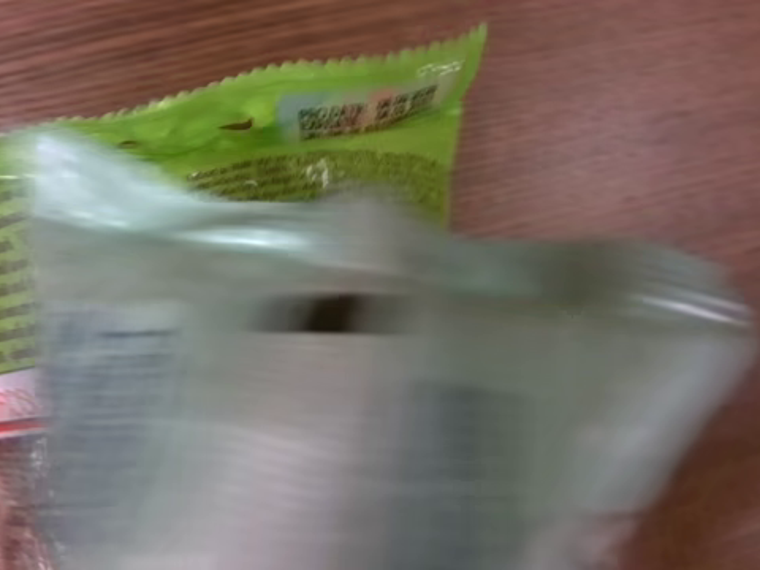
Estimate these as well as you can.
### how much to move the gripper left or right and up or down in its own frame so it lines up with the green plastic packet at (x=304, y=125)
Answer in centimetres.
To center the green plastic packet at (x=304, y=125) on the tool axis, the gripper moves 0.9 centimetres left and 4.9 centimetres up.

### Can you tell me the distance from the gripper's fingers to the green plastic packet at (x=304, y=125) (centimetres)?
Distance from the claw tips to the green plastic packet at (x=304, y=125) is estimated at 9.3 centimetres.

